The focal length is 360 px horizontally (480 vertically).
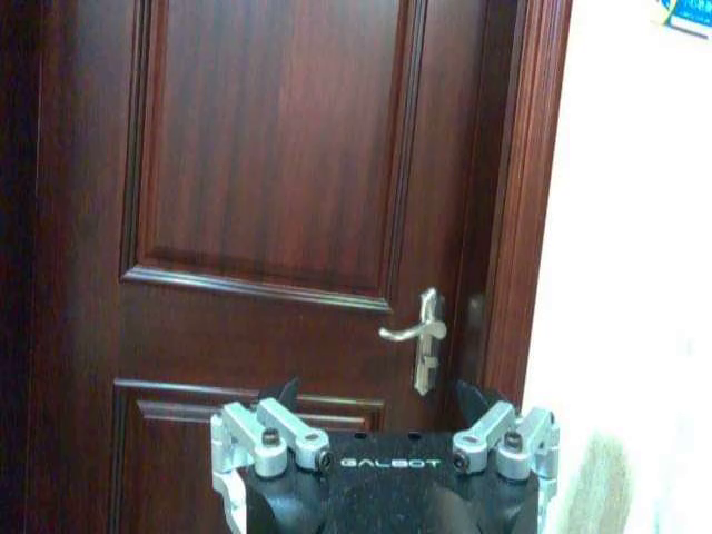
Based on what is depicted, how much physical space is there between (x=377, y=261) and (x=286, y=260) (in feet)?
0.513

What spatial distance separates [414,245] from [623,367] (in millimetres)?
394

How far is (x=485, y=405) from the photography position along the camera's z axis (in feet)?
0.511

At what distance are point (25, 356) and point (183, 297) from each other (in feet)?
0.726

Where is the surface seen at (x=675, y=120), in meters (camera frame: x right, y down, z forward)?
(0.526, -0.190, 0.609)

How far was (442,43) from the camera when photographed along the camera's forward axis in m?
0.625

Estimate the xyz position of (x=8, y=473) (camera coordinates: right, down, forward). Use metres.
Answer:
(-0.506, 0.216, 0.517)

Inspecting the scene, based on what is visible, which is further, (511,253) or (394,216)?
(394,216)

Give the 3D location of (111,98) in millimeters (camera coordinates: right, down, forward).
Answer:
(-378, -195, 541)

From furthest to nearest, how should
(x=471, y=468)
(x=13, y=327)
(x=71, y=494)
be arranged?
(x=71, y=494) > (x=13, y=327) > (x=471, y=468)

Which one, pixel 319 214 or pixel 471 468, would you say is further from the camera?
pixel 319 214

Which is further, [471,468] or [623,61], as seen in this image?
[623,61]

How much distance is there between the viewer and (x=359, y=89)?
0.608 m

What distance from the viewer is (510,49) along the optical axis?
0.568 meters

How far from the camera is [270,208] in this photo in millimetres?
598

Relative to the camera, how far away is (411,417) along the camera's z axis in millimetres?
659

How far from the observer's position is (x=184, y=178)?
1.874ft

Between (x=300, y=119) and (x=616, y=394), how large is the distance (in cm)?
64.5

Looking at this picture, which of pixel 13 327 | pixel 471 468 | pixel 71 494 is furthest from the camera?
pixel 71 494

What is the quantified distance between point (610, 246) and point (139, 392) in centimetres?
79.2

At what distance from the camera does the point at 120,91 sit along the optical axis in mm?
542

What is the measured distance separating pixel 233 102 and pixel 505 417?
1.846 feet

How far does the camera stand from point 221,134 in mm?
577
